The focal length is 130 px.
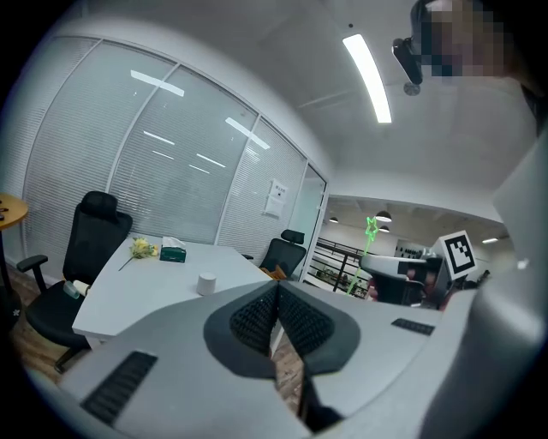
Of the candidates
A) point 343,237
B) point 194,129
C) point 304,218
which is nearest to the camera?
point 194,129

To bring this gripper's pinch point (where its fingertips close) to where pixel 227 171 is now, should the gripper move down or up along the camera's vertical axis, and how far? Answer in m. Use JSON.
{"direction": "up", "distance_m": 0.554}

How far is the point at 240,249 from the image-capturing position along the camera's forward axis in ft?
4.955

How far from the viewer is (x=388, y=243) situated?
14.950 feet

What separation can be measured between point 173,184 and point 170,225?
1.174ft

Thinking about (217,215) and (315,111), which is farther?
(315,111)

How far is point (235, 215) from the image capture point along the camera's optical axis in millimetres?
1413

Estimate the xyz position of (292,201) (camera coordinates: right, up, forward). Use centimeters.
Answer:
(27.2, 27.0, 200.7)

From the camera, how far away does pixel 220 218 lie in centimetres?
129.5

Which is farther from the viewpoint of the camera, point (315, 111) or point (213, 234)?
point (315, 111)

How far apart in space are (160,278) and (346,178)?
3.189m

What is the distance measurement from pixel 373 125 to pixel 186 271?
343.3cm

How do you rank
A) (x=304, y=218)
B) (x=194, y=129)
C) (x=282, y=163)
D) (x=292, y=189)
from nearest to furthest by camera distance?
(x=194, y=129), (x=282, y=163), (x=292, y=189), (x=304, y=218)

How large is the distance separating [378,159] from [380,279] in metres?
3.123

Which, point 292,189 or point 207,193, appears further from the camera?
point 292,189

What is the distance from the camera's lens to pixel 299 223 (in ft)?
7.488

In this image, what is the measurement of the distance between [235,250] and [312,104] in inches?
104.31

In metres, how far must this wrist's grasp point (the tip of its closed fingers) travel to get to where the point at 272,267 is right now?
1.526

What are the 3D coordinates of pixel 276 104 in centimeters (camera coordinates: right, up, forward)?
(1.5, 162.2, 147.3)

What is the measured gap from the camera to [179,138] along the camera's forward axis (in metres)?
0.881

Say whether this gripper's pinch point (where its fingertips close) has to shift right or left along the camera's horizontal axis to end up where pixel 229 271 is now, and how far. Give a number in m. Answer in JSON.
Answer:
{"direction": "left", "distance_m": 0.322}

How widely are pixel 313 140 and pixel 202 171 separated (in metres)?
2.036

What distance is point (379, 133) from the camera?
192.4cm

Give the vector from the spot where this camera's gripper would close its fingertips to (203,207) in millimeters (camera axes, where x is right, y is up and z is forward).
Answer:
(-703, 162, 1051)

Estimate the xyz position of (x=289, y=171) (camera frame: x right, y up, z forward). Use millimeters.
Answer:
(221, 708, 1868)

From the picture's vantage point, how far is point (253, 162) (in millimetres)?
1447

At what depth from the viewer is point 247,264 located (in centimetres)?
105.0
